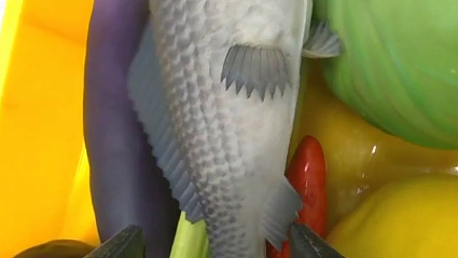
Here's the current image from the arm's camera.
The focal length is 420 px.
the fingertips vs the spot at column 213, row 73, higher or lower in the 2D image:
lower
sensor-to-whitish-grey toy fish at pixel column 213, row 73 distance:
117 mm
